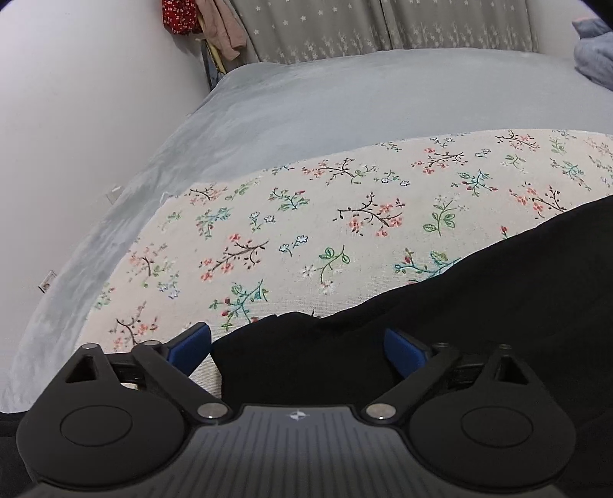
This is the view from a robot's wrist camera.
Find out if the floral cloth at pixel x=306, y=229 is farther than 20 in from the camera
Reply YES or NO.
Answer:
NO
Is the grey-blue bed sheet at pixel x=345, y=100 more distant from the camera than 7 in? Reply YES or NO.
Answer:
YES
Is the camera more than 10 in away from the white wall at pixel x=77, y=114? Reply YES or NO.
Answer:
YES
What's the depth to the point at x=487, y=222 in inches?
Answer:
From the viewpoint of this photo, the point at x=487, y=222 is 6.7 in away.
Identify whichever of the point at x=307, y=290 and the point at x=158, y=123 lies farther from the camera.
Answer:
Given the point at x=307, y=290 and the point at x=158, y=123, the farther one from the lens is the point at x=158, y=123.
